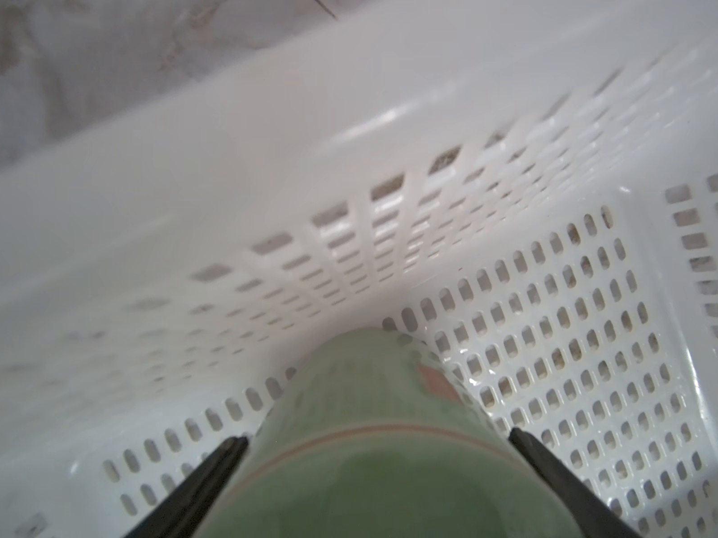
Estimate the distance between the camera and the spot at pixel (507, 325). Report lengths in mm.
133 millimeters.

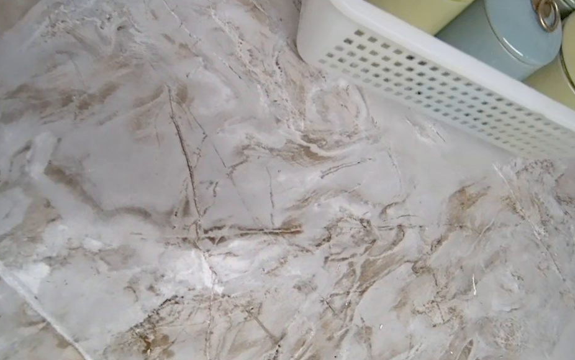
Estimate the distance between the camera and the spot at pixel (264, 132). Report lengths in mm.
332 millimeters.

